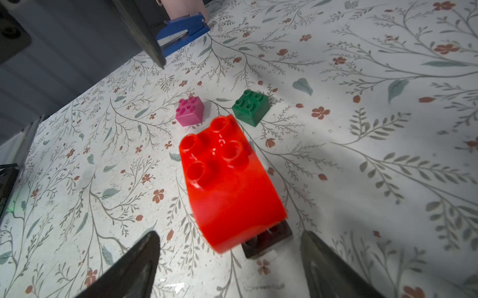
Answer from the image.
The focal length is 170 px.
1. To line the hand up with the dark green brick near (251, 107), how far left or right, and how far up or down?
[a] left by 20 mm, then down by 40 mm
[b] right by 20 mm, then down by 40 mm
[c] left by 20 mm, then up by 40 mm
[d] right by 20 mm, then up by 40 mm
[d]
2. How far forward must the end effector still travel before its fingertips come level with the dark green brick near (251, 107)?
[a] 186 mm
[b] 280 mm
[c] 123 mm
[c]
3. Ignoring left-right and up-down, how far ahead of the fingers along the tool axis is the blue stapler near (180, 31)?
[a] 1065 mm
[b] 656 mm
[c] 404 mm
[c]
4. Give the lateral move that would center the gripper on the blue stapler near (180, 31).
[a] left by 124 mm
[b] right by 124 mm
[a]
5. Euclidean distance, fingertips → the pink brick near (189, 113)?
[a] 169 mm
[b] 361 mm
[a]
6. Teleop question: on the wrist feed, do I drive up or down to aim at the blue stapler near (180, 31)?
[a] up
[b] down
[a]
